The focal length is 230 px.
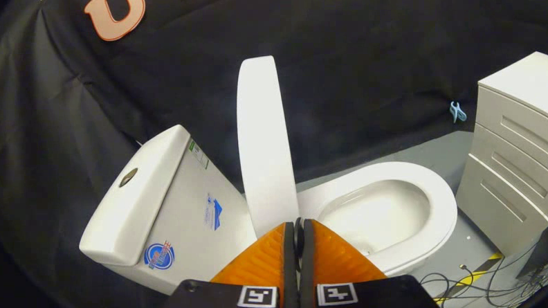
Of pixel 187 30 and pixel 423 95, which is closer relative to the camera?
pixel 187 30

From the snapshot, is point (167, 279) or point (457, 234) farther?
point (457, 234)

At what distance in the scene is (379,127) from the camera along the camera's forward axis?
110.6 centimetres

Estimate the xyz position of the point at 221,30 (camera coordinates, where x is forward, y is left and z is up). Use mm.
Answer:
(737, 219, 535)

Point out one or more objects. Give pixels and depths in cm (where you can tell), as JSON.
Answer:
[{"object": "white drawer cabinet", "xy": [530, 147]}, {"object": "open bowl", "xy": [378, 216]}, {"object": "small blue clip", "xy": [457, 112], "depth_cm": 98.8}, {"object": "white toilet lid", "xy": [262, 143]}, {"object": "white cistern", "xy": [163, 202], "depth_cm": 30.2}, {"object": "seat ring", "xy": [442, 209]}]

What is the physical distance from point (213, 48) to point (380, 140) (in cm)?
101.5

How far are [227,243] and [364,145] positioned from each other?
1.014 metres

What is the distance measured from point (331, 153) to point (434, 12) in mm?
1042

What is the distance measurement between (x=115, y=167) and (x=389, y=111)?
137.9cm

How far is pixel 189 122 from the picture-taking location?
3.332ft

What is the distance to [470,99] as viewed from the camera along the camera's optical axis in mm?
950

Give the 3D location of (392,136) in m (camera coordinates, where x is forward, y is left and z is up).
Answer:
(1.156, -0.669, 0.107)

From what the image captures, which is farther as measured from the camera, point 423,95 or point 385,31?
point 423,95

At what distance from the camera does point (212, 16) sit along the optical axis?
0.690m

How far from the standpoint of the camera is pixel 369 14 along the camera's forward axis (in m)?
0.714

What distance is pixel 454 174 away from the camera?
88.6 centimetres

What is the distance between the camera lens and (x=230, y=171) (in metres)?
1.241

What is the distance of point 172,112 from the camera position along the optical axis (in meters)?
0.972
